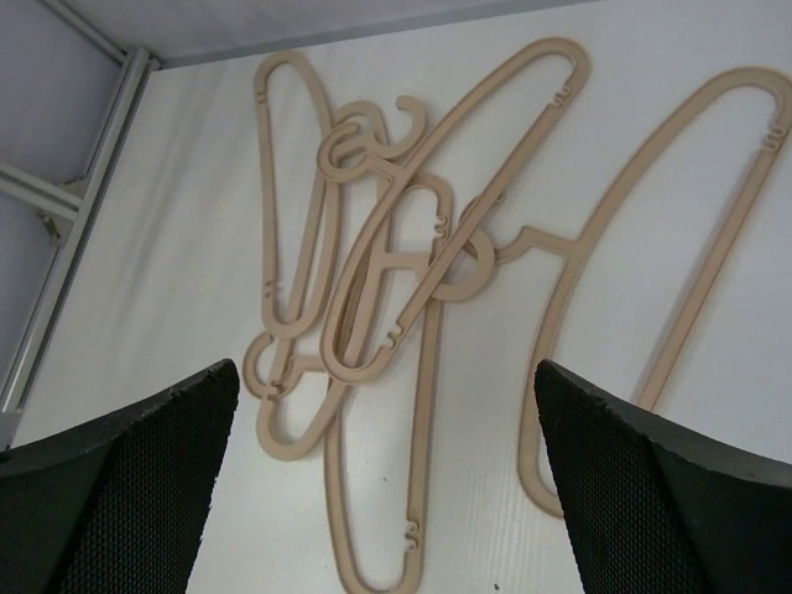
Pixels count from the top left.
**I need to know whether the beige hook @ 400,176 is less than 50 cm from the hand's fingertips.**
Yes.

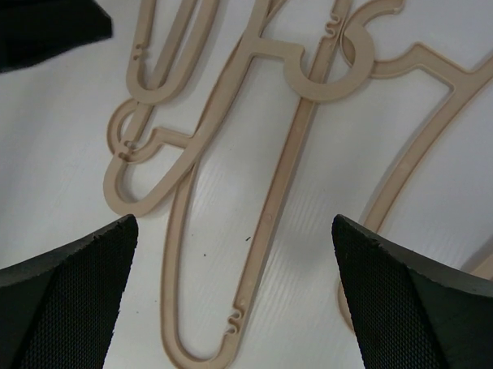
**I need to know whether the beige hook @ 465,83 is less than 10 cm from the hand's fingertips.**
No.

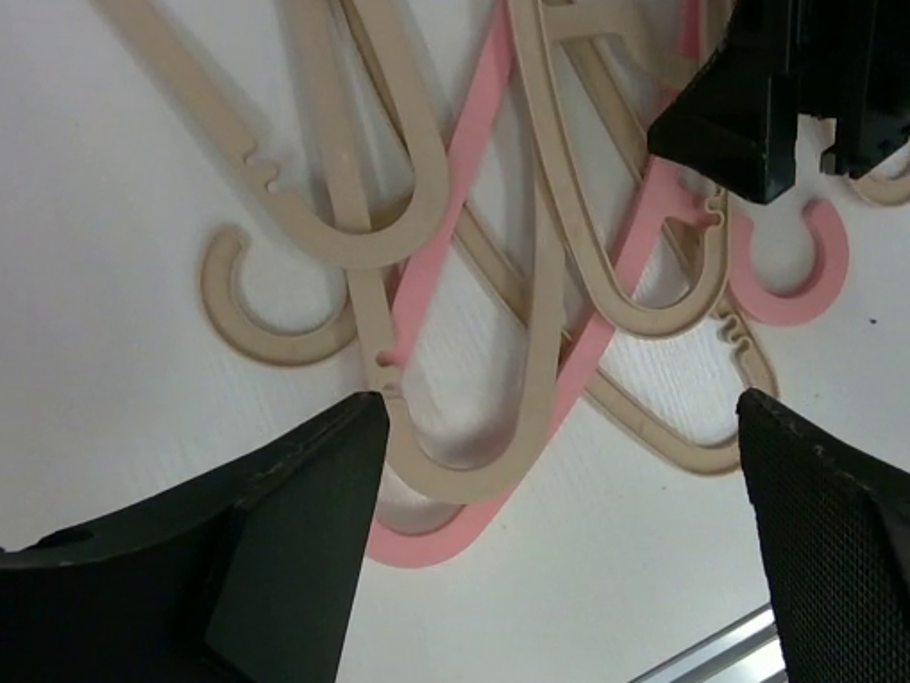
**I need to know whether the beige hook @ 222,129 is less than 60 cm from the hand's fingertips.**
Yes.

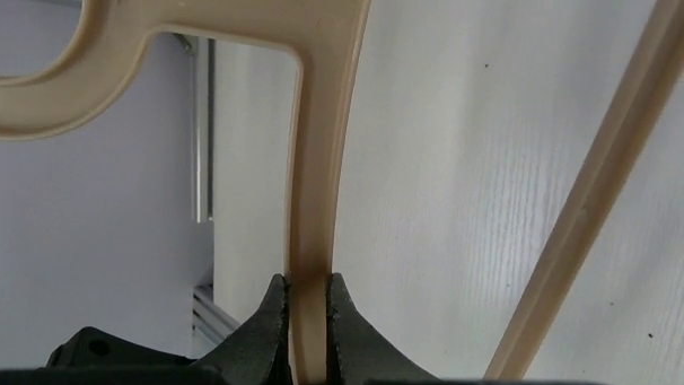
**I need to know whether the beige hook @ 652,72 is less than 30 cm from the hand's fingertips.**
Yes.

